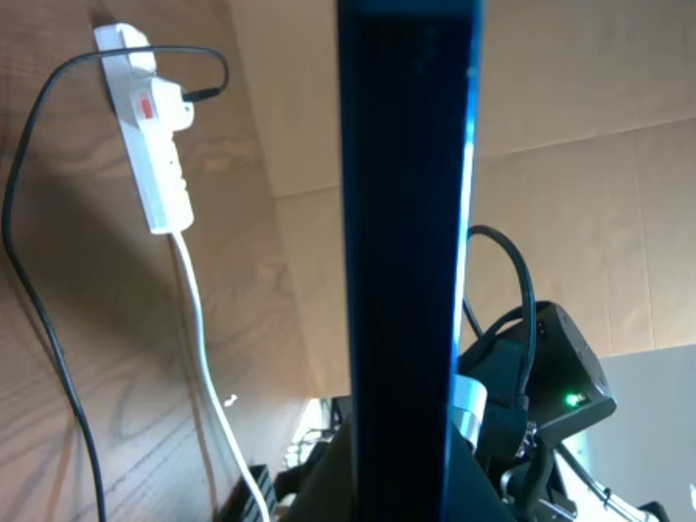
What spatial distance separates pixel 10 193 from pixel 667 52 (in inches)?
36.72

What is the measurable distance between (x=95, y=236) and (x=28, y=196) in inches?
2.89

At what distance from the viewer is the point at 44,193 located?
16.35 inches

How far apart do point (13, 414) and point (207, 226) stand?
1.209ft

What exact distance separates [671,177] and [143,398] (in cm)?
88.0

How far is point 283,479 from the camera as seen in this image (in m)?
0.769

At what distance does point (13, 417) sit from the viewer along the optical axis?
1.157ft

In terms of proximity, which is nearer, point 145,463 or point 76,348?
point 76,348

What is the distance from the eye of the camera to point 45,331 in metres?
0.390

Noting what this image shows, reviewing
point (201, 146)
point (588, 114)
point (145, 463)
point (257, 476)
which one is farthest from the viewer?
point (588, 114)

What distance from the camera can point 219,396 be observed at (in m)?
0.639

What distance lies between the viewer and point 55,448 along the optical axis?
1.251 feet

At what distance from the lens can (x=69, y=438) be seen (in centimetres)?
39.4

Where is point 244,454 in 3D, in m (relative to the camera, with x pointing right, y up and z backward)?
(-0.133, -0.254, -0.679)

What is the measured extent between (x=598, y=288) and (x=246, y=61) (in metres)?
0.774

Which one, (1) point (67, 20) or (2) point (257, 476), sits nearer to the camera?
(1) point (67, 20)

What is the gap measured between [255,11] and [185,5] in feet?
0.651

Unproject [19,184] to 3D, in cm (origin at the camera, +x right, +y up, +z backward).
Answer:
(-23.8, 5.6, -39.3)

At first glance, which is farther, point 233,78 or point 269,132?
point 269,132

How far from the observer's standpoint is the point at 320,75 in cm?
92.2

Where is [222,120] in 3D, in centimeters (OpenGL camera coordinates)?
(-19.2, 21.9, -81.0)

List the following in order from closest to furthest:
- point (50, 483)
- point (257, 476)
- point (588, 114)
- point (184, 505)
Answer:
point (50, 483)
point (184, 505)
point (257, 476)
point (588, 114)

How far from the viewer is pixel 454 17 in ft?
0.129
